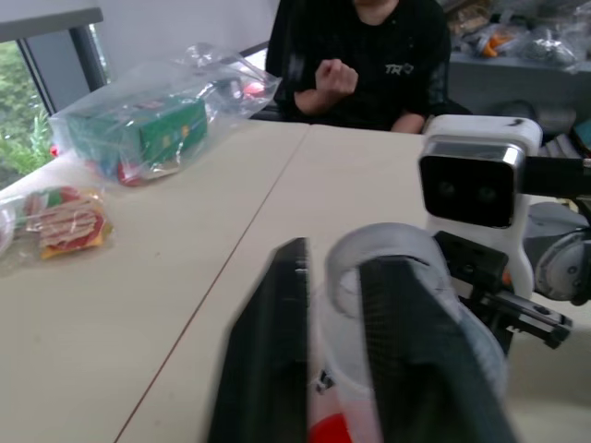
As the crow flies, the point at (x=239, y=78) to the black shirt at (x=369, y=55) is 42.1 centimeters.
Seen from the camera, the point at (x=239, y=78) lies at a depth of 62.8 centimeters.
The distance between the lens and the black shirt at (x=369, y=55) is 89.2 centimeters.
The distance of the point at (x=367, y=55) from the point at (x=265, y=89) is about 39.0 centimeters.
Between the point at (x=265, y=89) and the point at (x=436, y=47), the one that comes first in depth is the point at (x=265, y=89).
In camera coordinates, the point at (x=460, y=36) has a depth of 129.3 centimeters.
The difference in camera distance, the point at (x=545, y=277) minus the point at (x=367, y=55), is -66.5 centimeters.
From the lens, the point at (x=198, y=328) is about 31.2 centimeters away.
